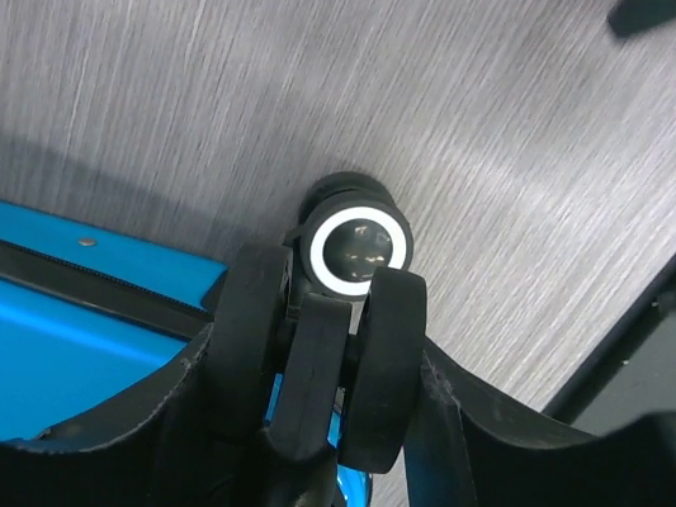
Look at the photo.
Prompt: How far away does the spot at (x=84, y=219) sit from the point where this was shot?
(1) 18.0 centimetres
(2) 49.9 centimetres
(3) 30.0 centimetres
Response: 3

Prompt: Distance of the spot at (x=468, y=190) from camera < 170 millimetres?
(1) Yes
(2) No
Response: 2

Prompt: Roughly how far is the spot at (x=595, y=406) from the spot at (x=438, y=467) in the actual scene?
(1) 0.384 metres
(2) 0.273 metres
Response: 2

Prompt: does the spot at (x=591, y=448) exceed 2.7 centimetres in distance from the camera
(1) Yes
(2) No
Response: 1

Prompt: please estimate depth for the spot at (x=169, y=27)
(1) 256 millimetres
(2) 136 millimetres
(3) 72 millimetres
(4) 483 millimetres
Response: 1

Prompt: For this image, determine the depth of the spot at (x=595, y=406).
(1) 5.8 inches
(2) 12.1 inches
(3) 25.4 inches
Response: 2

